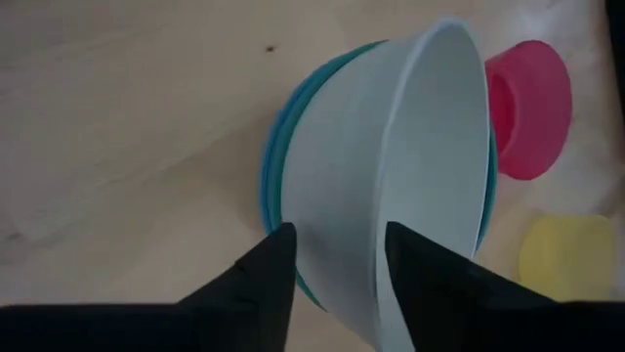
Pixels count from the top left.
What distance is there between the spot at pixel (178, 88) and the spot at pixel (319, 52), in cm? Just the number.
10.5
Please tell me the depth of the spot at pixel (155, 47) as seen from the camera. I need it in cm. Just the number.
19.3
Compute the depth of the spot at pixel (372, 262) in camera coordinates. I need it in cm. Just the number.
10.1
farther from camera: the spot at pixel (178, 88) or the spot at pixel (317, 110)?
spot at pixel (178, 88)
